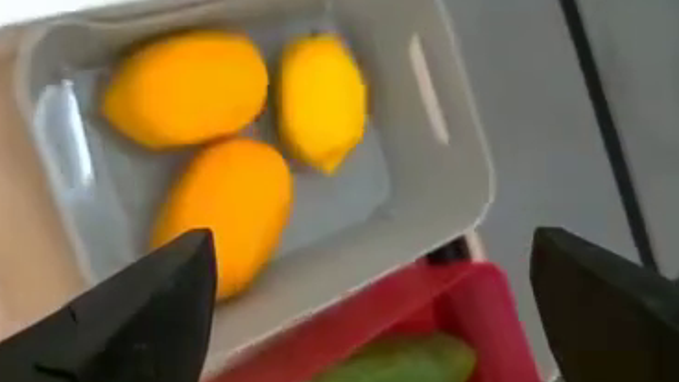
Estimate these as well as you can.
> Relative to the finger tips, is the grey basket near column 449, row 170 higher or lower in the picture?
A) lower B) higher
B
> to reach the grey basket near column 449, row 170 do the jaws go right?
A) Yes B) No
A
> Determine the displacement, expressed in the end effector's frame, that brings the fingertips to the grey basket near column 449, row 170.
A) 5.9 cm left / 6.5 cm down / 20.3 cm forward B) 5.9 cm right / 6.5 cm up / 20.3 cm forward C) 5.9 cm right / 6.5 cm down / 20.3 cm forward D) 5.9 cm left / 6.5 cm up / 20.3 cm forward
C
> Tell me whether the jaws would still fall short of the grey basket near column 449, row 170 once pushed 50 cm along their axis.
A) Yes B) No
B
